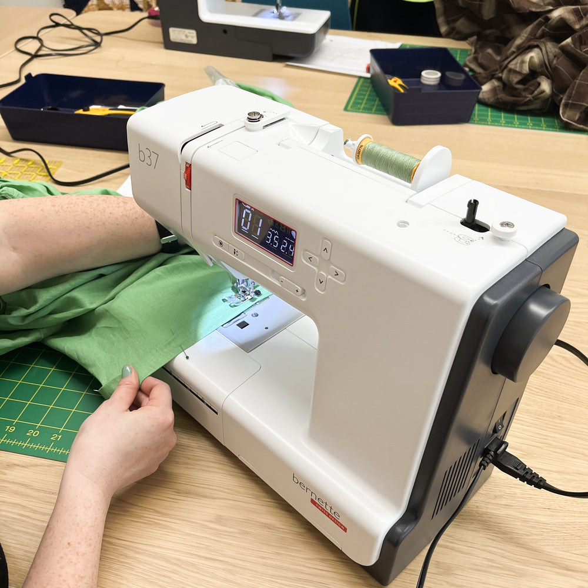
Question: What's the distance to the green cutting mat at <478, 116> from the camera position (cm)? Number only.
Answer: 127.4

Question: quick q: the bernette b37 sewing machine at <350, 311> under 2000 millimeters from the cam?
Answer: Yes.

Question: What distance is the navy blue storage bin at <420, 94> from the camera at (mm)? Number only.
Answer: 1196

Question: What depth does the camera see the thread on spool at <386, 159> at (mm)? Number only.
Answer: 732

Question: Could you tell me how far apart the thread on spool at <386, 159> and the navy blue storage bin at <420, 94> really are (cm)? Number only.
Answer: 50.1

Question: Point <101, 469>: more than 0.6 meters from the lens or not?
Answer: Yes.

